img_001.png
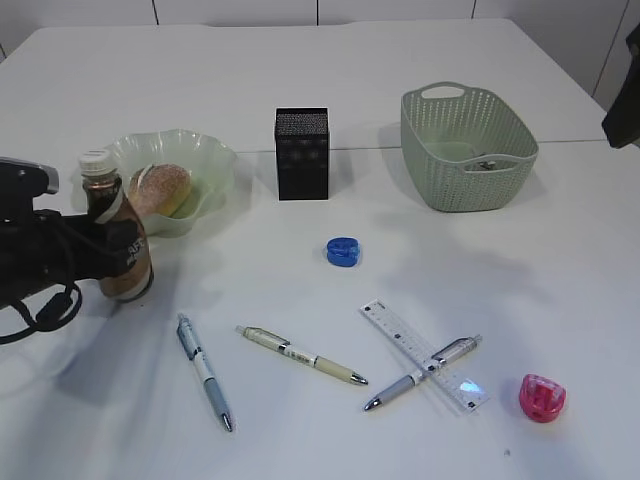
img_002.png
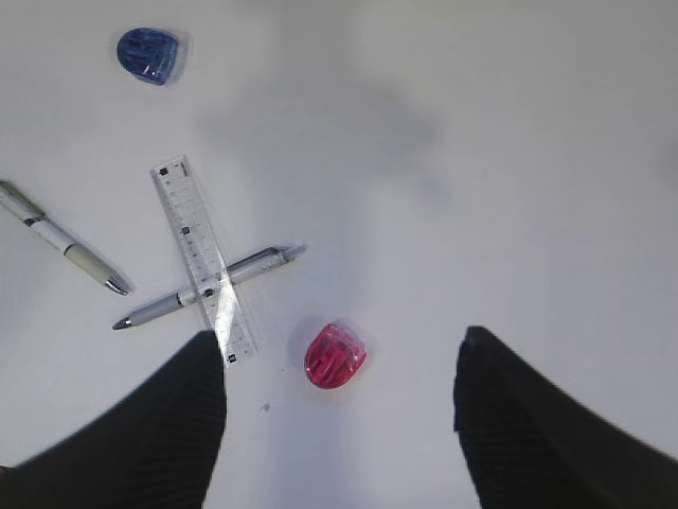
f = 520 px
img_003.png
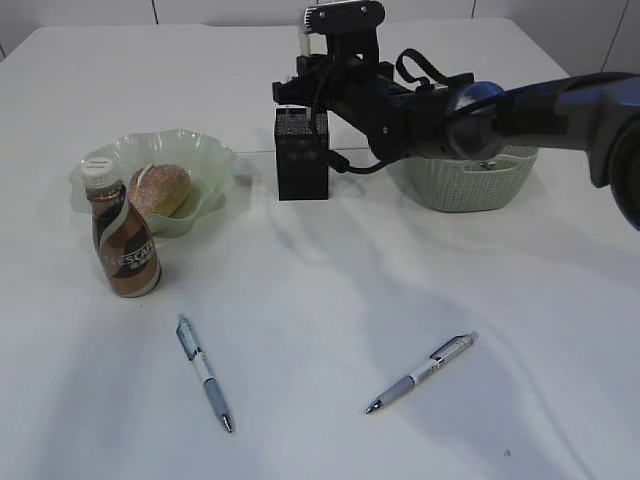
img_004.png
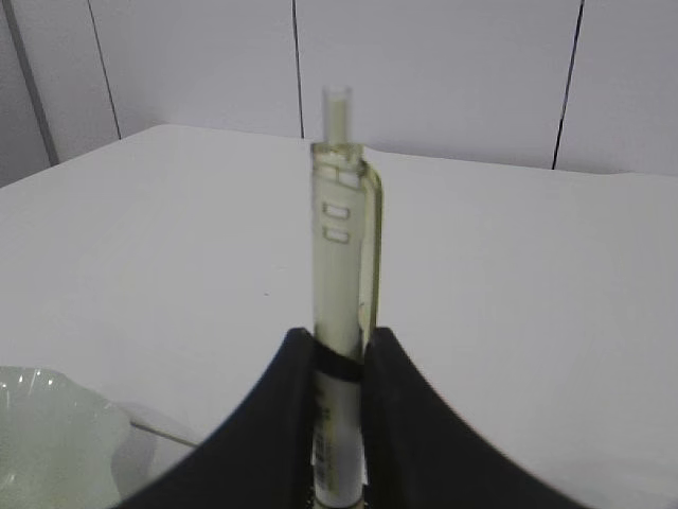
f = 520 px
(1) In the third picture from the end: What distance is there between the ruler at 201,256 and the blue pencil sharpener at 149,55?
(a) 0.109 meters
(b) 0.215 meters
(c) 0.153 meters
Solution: c
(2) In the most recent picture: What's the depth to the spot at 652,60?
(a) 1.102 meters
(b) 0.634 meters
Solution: b
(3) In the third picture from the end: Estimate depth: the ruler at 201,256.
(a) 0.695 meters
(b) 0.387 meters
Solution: b
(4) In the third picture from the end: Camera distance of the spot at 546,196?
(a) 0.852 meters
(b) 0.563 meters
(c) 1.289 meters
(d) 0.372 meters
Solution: d
